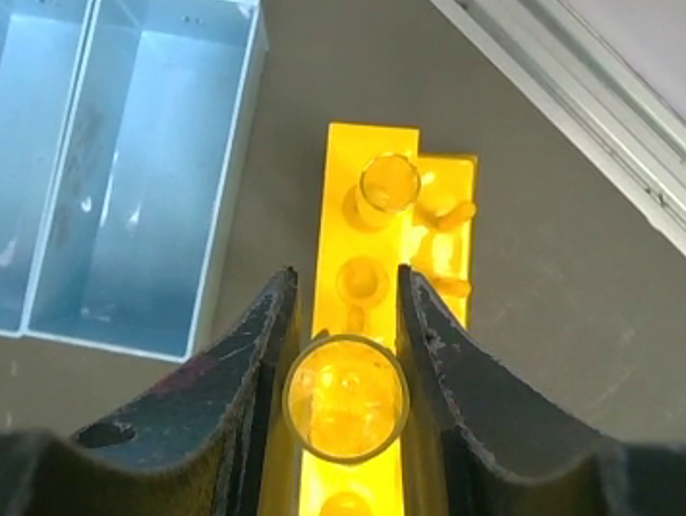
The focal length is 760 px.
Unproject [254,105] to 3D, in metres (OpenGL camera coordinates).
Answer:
(-0.047, 0.081, -0.400)

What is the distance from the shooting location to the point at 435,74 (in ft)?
1.35

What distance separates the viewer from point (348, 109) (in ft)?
1.35

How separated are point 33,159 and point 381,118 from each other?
0.623 feet

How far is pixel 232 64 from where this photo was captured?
40.9 cm

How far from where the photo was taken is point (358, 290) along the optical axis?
319 millimetres

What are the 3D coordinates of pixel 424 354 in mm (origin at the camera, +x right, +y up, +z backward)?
(11, -13, -102)

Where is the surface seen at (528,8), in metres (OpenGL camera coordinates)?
(0.112, 0.150, -0.439)

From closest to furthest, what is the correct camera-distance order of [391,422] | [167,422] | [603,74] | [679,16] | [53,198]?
[167,422], [391,422], [53,198], [679,16], [603,74]

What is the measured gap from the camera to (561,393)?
408 mm

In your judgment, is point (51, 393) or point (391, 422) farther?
point (51, 393)

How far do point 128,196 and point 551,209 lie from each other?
22.9 cm

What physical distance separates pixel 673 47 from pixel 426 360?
0.37 m

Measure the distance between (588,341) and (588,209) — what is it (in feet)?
0.23

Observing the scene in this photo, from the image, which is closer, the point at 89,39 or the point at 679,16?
the point at 89,39

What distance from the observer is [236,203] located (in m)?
0.41

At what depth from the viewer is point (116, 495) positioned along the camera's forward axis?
40 millimetres

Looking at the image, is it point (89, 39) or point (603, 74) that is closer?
point (89, 39)

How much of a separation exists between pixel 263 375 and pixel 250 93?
30.1cm

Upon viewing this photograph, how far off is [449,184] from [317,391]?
0.30m

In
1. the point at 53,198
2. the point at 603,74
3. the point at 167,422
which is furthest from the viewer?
the point at 603,74

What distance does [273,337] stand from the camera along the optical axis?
110 millimetres

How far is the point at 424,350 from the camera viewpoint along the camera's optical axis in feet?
0.34
